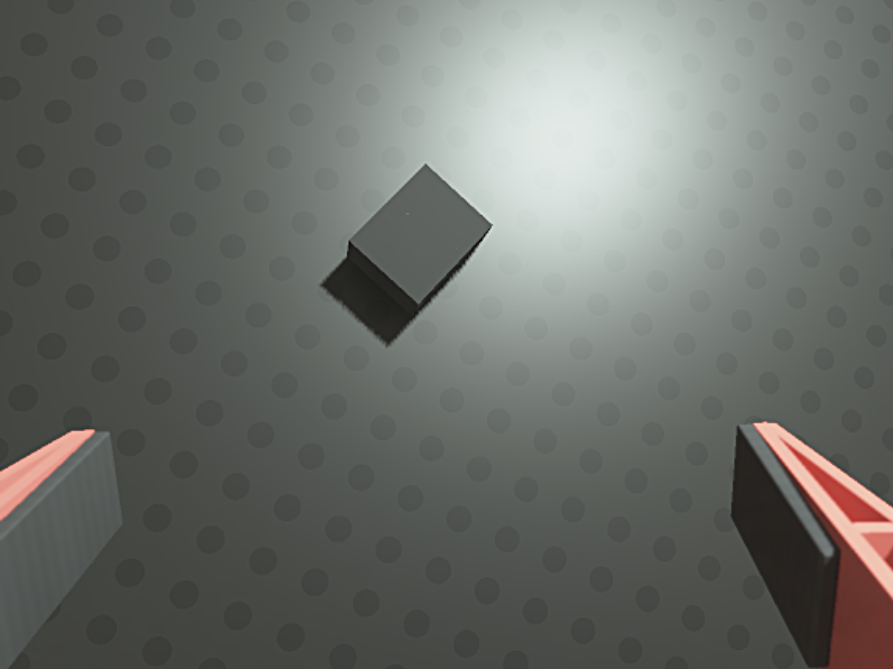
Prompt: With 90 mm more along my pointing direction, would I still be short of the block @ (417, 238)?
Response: Yes

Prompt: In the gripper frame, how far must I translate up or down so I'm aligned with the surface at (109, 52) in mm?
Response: Up by 56 mm

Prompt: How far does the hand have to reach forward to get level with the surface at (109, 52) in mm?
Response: 200 mm

